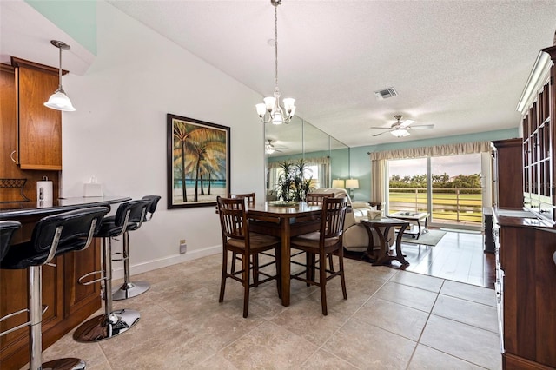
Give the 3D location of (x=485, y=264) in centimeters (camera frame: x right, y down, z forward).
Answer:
(293, 112, 334)

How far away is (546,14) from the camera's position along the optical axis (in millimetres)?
2250

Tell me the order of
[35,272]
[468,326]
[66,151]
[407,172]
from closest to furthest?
[35,272], [468,326], [66,151], [407,172]

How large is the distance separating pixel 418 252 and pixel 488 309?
193cm

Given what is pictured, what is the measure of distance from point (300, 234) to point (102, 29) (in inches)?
128

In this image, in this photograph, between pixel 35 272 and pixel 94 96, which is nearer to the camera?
pixel 35 272

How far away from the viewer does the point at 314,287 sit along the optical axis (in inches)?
104

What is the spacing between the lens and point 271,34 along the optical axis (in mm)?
2848

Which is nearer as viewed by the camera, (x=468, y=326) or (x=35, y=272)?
(x=35, y=272)

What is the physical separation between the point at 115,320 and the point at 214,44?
330cm

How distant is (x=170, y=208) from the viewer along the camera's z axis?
330 centimetres

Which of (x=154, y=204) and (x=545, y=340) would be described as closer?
(x=545, y=340)

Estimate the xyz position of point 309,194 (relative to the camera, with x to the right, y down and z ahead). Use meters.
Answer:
(0.48, 0.14, 3.55)

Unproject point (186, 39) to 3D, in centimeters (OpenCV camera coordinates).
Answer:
(-125, -198, 321)

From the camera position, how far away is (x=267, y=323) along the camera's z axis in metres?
1.93

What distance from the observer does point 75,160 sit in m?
2.52

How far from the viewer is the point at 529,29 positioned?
2.44m

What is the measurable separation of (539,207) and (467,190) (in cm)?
513

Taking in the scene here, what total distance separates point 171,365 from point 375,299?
184 cm

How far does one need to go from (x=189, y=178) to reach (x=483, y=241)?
5239mm

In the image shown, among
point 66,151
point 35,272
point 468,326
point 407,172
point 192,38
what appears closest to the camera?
point 35,272

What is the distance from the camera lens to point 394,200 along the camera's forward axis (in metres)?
7.60

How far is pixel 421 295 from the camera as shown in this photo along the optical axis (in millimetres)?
2393
